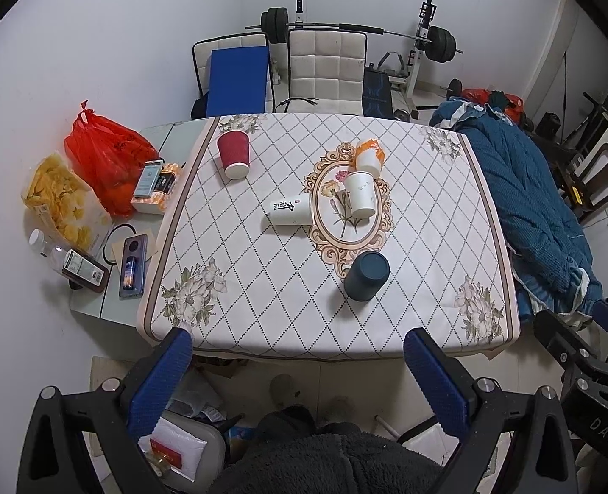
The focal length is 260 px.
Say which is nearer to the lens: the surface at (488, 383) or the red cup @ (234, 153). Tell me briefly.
The surface at (488, 383) is nearer.
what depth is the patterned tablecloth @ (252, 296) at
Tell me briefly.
The camera is 50.3 cm from the patterned tablecloth @ (252, 296).
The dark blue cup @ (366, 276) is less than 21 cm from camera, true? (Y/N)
N
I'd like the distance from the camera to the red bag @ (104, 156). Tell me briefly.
Around 48.7 cm.
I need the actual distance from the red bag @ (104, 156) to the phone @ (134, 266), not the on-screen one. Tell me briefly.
Around 29.9 cm, point to point.
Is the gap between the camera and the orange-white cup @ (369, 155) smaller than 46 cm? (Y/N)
N
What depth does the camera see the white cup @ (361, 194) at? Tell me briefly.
Depth: 53.9 cm.
